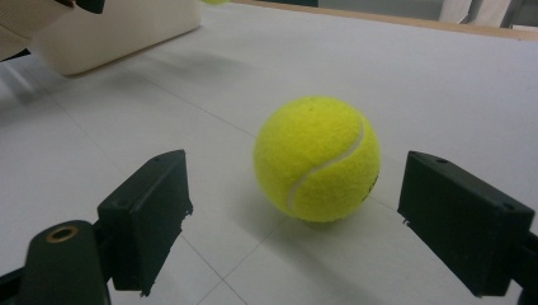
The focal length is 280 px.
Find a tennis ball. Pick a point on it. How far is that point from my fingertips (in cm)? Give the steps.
Where the fingertips would meet: pixel (290, 168), depth ≈ 11.2 cm
Tennis ball: pixel (316, 146), depth ≈ 12.1 cm
Ahead = object depth − fingertip depth = 12.1 − 11.2 = 0.9 cm
Right of the fingertips ≈ 1.2 cm
Down from the fingertips ≈ -0.9 cm
Total distance = √(ahead² + right² + down²) = √(0.9² + 1.2² + (-0.9)²) = 1.7 cm
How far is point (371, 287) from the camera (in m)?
0.130
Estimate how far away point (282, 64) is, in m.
0.327
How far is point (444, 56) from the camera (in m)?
0.297
